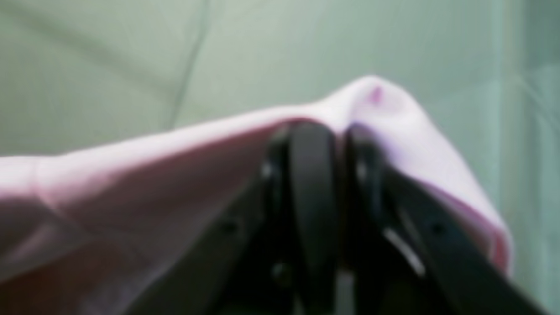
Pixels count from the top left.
Question: How far is point 492,83 from where the picture was taken?
Answer: around 12.6 in

Question: So how far away from us is point 339,83 in this picture?
Answer: around 13.3 in

Question: More than 30 in between the camera and point 88,44? Return a boolean.
Answer: false

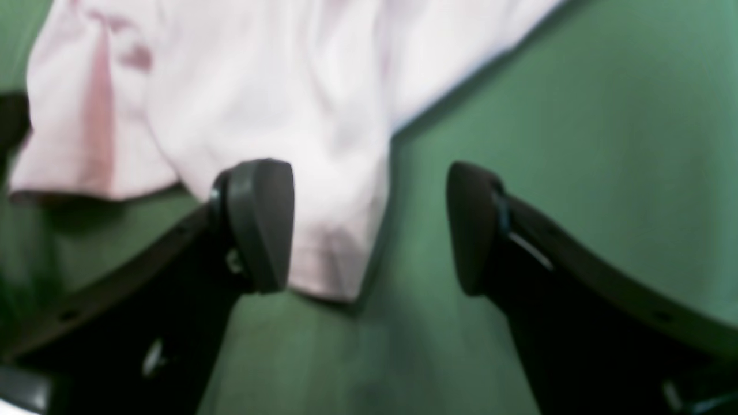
Question: How far is point 144,33 from where the picture was taken?
Answer: around 7.1 in

Question: So how far away from us is point 188,43 in this picture?
Answer: around 7.0 in

Question: More than 10 in between the camera and the shirt @ 335,231? Return a boolean.
Answer: false

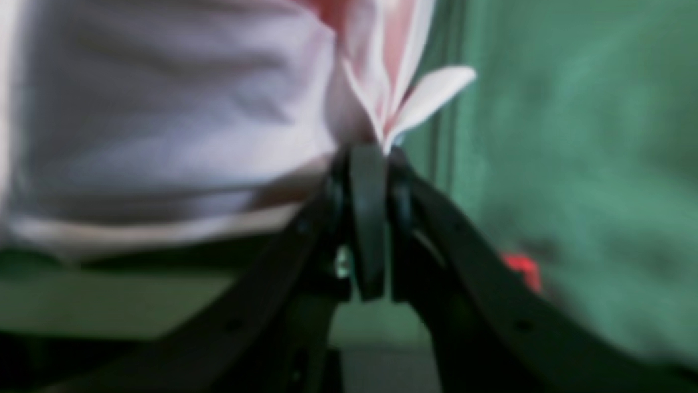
Question: How far is point 478,207 from where the picture was taken?
Answer: around 6.2 in

Question: So how far away from us is point 556,265 in this picture?
Answer: around 5.9 in

Question: More than 4 in between the camera and point 557,353? Return a boolean.
Answer: false

